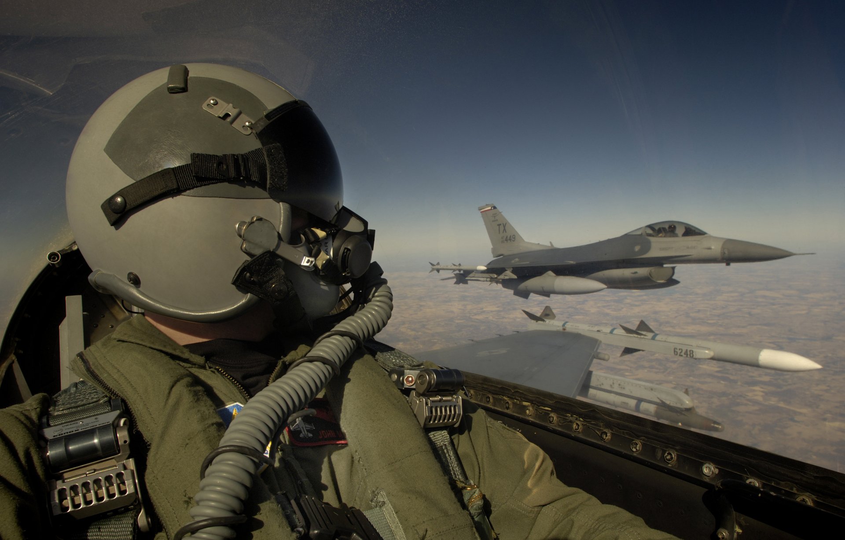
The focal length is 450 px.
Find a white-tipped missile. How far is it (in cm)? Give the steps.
Pixel: (677, 344)
Edges: (525, 311), (819, 367)
Size in pixels = sqrt((819 - 525)**2 + (367 - 311)**2) = 299 px
Physical size ~ 300.0 cm
Distance = focal length * physical size / size in pixels = 450 * 300.0 / 299 = 451.5 cm
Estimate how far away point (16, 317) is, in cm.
128.2
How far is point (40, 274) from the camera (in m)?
1.283
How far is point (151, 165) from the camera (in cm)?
99.6
